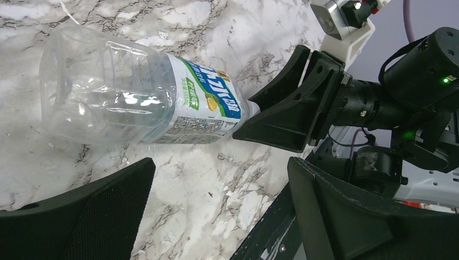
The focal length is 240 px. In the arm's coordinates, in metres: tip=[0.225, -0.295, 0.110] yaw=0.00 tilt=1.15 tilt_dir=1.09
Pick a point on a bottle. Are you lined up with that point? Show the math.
Bottle: at (128, 94)
Spot straight below the gripper: (144, 158)
Gap right in the image ~ -0.044 m
Gap up in the image ~ 0.042 m
Image right, in the arm's axes = (cos(yaw), sin(yaw)) = (cos(0.00), sin(0.00)) = (1.000, 0.000)
Image up, in the arm's axes = (-sin(yaw), cos(yaw)) = (0.000, 1.000)
Move = gap right * image right + gap up * image up = -0.044 * (1.000, 0.000) + 0.042 * (0.000, 1.000) = (-0.044, 0.042) m
Goal = tip + move = (0.225, -0.295) + (-0.044, 0.042) = (0.181, -0.253) m
Distance to move = sqrt((-0.044)**2 + 0.042**2) = 0.061 m
Lined up (within 0.02 m)? 0.061 >= 0.02, so no
